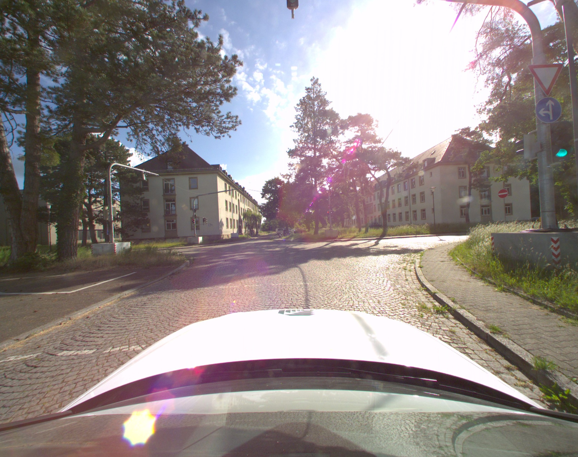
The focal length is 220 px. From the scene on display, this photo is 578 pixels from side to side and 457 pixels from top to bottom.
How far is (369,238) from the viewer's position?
23987 millimetres

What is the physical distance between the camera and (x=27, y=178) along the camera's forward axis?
31.7 ft

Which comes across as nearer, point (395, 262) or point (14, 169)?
point (395, 262)

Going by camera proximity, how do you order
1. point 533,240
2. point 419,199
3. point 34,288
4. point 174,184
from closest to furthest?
point 533,240, point 34,288, point 174,184, point 419,199

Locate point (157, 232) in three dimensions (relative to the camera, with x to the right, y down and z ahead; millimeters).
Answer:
(-23259, 949, 37149)

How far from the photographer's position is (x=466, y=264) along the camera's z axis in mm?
6611

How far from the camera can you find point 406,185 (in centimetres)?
5083

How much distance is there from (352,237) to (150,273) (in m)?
21.4

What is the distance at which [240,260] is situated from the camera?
438 inches

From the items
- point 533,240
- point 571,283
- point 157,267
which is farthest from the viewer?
point 157,267

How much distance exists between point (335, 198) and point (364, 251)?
17.5m

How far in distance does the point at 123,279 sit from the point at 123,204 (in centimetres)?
3784

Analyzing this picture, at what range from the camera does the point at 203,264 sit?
10.7 m

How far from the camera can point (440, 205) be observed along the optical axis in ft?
130

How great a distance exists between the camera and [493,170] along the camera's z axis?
32.1ft

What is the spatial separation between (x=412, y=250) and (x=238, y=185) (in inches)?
2042

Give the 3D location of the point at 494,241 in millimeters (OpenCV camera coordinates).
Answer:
(5293, 375, 5699)

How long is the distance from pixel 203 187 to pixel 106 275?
1244 inches

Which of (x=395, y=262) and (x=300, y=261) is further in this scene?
(x=300, y=261)

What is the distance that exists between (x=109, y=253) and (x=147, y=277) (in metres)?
8.43

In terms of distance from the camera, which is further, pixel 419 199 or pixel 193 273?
pixel 419 199

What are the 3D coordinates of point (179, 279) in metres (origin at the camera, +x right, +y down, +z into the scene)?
(-3.83, 1.74, 7.26)

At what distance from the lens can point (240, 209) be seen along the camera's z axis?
183 ft
